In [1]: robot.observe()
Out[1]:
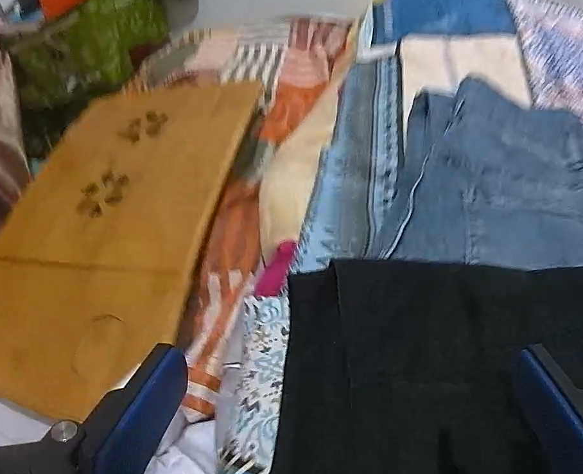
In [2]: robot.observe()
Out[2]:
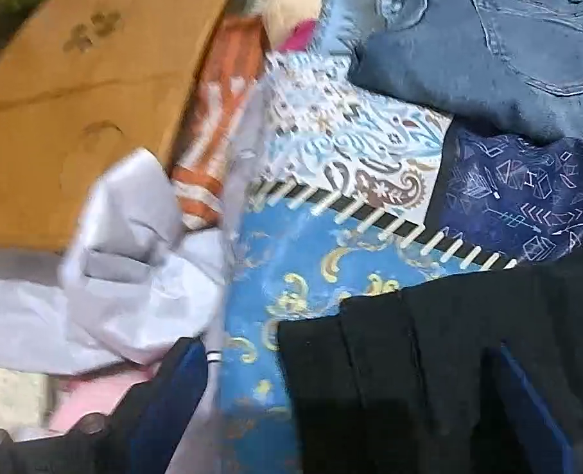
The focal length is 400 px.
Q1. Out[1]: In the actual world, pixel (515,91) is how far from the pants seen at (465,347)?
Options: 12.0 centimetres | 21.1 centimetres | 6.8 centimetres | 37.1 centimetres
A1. 37.1 centimetres

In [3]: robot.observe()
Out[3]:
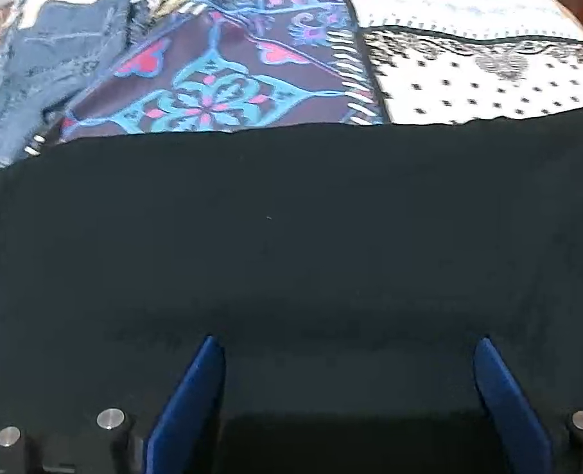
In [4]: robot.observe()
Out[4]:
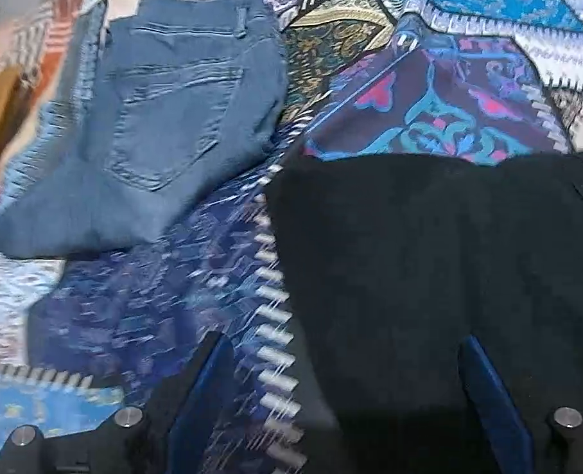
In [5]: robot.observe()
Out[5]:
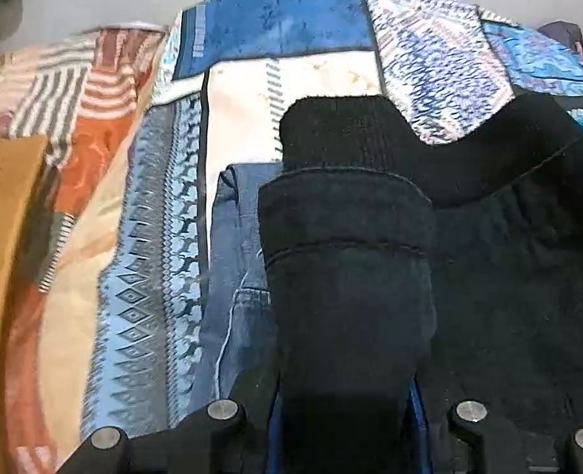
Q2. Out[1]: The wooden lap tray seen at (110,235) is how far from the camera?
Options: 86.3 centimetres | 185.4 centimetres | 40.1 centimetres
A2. 40.1 centimetres

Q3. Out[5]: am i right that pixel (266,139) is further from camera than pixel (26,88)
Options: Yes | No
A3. No

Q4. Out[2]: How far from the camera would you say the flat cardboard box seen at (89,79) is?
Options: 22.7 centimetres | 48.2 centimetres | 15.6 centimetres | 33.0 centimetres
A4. 33.0 centimetres

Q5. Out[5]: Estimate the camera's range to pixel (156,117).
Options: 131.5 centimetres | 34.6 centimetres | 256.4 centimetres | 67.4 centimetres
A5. 34.6 centimetres

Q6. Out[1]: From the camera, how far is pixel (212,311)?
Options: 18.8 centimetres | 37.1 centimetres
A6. 37.1 centimetres

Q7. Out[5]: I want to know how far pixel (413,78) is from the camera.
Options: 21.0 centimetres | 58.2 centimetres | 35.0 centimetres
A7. 35.0 centimetres

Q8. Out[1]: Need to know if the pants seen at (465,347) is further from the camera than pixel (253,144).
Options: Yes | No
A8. No

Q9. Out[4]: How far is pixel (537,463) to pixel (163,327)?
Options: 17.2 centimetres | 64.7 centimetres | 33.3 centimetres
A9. 17.2 centimetres

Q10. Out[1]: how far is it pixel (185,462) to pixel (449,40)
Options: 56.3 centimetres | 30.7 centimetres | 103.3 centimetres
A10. 56.3 centimetres

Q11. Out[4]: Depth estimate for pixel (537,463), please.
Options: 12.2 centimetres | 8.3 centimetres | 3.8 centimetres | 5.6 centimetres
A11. 5.6 centimetres

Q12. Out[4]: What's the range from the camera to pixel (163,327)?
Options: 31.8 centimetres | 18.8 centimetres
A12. 18.8 centimetres

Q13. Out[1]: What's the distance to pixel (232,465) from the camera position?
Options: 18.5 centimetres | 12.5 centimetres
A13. 18.5 centimetres

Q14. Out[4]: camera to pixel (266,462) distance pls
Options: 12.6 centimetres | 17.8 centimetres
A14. 12.6 centimetres

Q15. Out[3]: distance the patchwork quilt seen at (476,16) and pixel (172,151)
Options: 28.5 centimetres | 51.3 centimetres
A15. 28.5 centimetres

